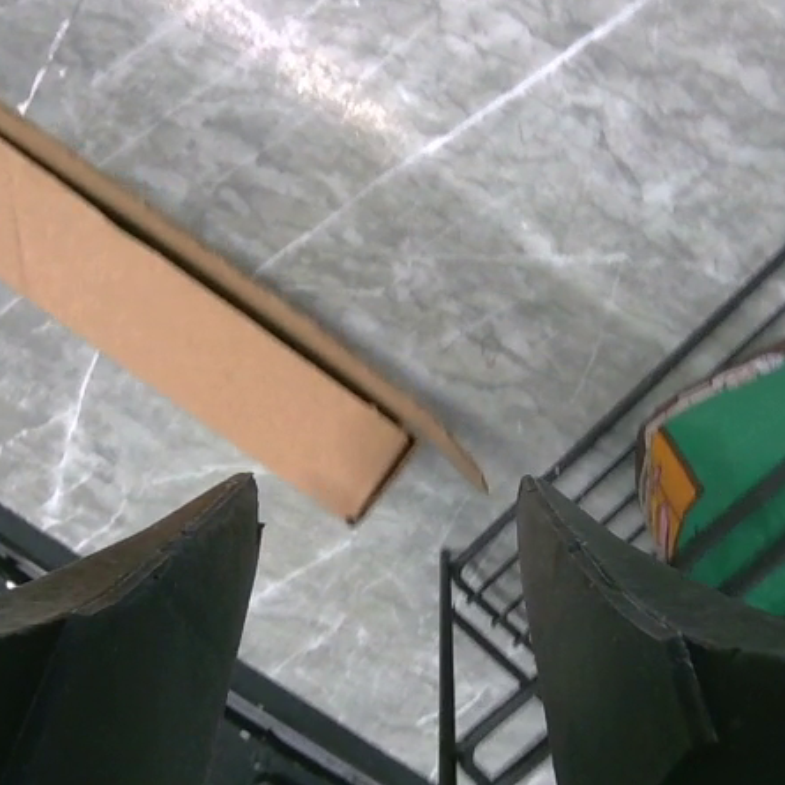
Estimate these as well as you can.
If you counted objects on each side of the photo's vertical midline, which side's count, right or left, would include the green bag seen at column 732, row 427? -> Right.
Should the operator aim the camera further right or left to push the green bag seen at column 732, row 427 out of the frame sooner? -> Left.
